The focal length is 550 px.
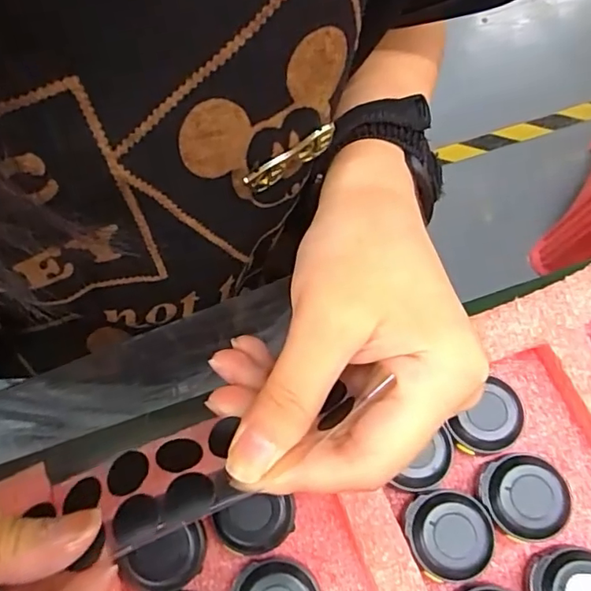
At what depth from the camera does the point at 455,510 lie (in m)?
0.190

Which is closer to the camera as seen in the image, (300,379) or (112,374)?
(300,379)

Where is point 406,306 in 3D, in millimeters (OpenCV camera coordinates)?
(30, 3, 154)

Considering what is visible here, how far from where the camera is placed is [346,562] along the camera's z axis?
19.3 cm

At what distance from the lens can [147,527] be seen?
0.143 m

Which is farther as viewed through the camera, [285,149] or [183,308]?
[183,308]

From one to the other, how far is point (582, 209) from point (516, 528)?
927 mm

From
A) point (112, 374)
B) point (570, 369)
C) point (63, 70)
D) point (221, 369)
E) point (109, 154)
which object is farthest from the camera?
point (112, 374)

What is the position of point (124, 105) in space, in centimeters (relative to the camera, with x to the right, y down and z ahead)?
(-4.8, -5.3, 15.1)

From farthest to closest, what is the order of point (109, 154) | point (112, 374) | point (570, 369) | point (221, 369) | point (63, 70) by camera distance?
point (112, 374) > point (570, 369) > point (221, 369) > point (109, 154) > point (63, 70)

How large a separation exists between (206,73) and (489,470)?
0.535 ft

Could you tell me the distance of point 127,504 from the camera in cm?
14.9

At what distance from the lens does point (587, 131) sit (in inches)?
51.94

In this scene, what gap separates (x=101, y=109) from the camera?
14.9cm

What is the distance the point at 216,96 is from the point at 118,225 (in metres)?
0.055

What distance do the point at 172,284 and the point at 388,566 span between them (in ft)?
0.420

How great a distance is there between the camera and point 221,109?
0.523 feet

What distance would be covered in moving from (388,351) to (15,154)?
0.116 meters

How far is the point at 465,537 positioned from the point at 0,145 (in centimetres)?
18.8

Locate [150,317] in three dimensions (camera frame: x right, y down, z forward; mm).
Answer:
(-61, 9, 226)

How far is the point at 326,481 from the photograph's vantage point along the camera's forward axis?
14.6 centimetres

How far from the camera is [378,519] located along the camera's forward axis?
190 mm
